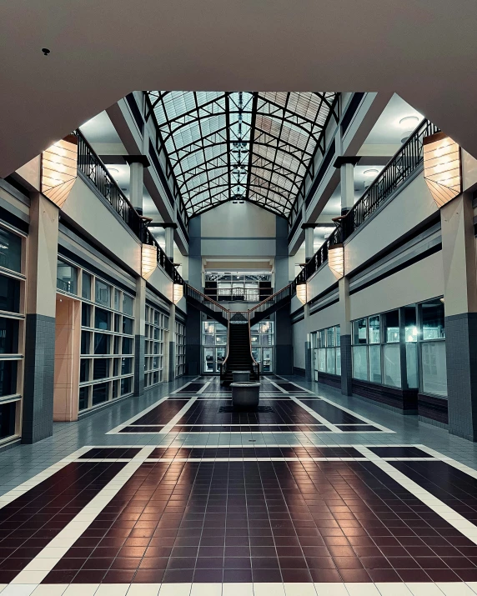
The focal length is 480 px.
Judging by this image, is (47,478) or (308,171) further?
(308,171)

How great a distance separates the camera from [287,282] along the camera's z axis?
2850 cm

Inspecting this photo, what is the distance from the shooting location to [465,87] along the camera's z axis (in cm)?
418

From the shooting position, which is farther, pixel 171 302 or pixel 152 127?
pixel 171 302

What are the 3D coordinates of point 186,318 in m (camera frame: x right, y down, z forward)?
(-3.05, 1.17, 27.92)

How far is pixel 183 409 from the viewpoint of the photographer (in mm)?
11281

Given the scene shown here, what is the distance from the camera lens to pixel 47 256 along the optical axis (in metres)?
7.45

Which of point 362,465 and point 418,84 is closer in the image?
point 418,84

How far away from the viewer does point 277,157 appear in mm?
21969

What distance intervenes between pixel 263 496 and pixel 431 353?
18.1 feet

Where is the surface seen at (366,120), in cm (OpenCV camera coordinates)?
(309, -429, 1152)

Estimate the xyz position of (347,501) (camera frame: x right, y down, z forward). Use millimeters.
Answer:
(1034, 1933, 4531)

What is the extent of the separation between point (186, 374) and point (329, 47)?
24583 millimetres

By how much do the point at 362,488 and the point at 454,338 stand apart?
3.66m

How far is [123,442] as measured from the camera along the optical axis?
289 inches

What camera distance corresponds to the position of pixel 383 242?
1084 centimetres

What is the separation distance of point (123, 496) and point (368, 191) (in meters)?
10.2

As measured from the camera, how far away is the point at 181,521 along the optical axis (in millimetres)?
4031

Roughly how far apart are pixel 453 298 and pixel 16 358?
22.0 ft

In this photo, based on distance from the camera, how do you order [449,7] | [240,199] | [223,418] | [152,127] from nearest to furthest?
[449,7] → [223,418] → [152,127] → [240,199]

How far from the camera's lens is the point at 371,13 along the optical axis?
11.2ft

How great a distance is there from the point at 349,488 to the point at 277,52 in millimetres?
4202

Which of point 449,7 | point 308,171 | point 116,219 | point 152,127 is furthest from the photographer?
point 308,171
